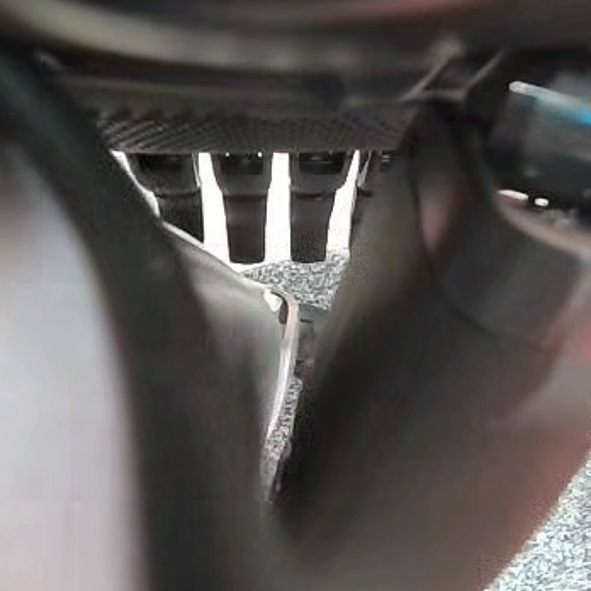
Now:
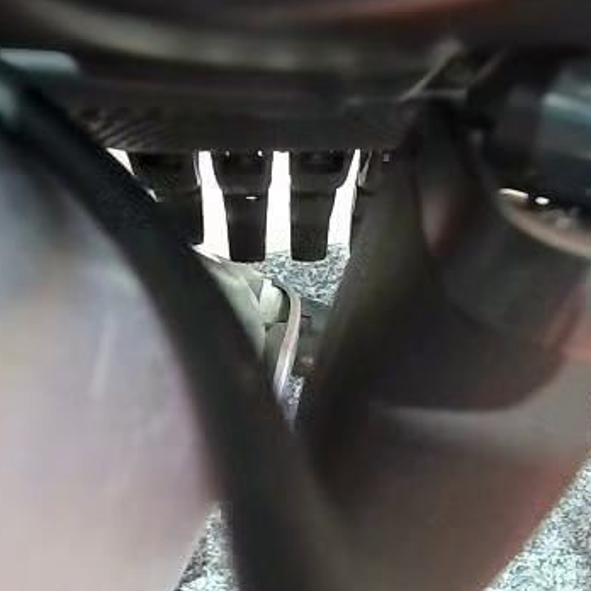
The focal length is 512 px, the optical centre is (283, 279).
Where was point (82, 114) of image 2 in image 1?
on the gripper
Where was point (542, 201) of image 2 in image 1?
on the gripper
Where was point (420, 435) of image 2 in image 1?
on the gripper
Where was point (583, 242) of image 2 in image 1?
on the gripper
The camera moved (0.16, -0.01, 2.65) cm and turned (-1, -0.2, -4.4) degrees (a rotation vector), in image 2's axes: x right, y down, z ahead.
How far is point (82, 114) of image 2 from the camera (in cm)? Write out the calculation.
Match in image 1: it moves with the camera, so can't triangulate
Estimated depth ≈ 7.1 cm
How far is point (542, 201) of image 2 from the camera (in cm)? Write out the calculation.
Match in image 1: it moves with the camera, so can't triangulate
Estimated depth ≈ 5.8 cm
